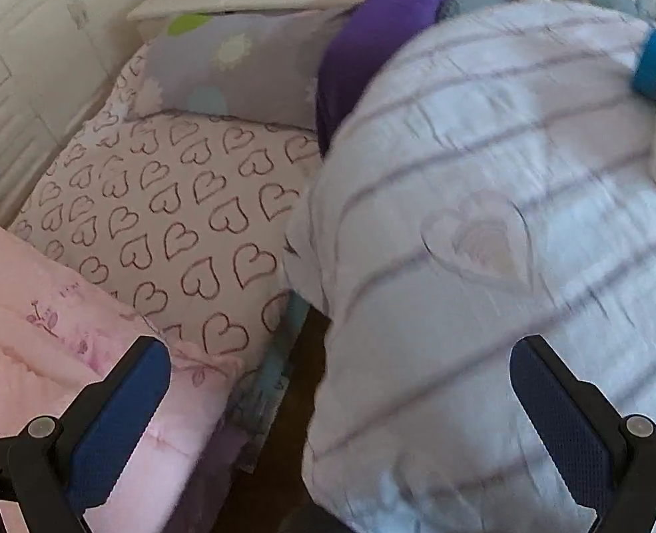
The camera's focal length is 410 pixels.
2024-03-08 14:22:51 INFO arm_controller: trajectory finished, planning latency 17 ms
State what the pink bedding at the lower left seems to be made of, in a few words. Soft fabric
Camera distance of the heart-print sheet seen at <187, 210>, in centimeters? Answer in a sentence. From where the picture was taken, the heart-print sheet seen at <187, 210> is about 84.9cm away.
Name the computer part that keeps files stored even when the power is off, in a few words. A storage drive (SSD or hard disk)
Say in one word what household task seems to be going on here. Bedmaking
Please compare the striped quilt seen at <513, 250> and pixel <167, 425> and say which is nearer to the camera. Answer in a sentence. Looking at the striped quilt seen at <513, 250> and pixel <167, 425>, what sits nearer the lens is the striped quilt seen at <513, 250>.
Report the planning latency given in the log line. 17 ms
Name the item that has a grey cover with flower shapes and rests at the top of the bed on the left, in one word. Pillow
